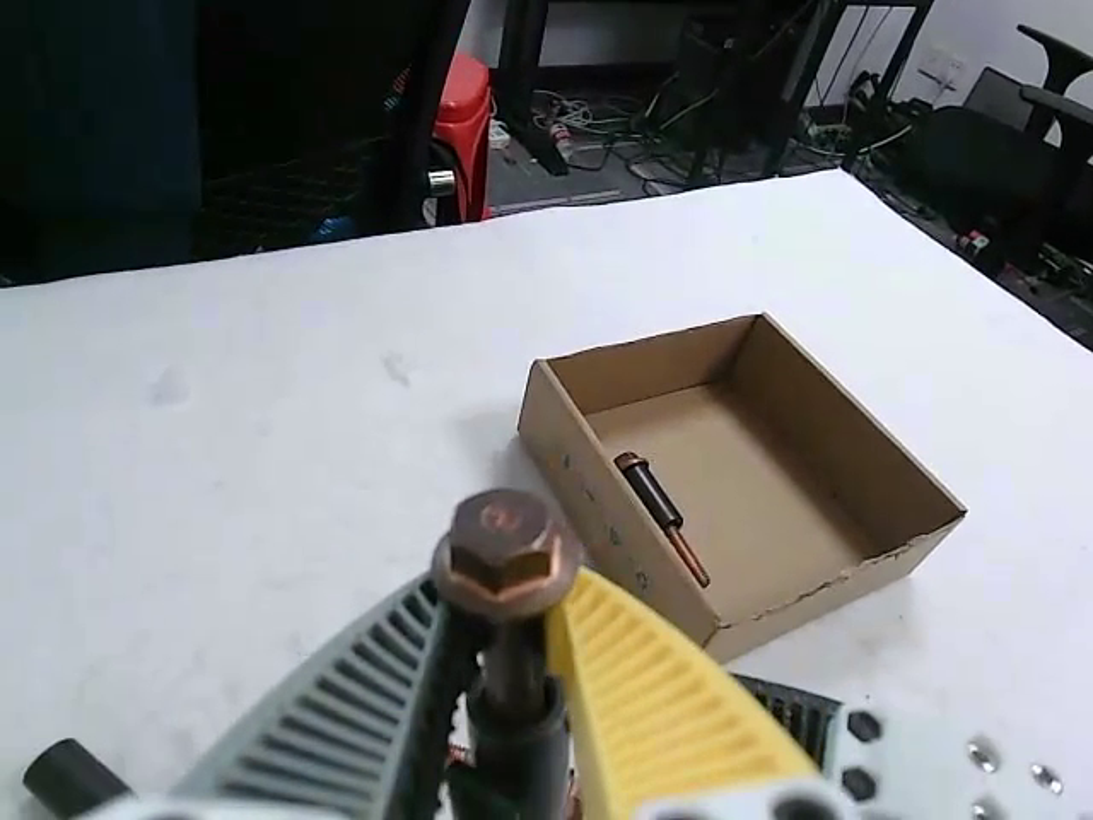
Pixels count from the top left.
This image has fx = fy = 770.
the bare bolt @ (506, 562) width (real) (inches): 0.8
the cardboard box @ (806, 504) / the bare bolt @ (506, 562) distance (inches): 12.7
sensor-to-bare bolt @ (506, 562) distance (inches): 4.3
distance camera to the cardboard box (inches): 15.7
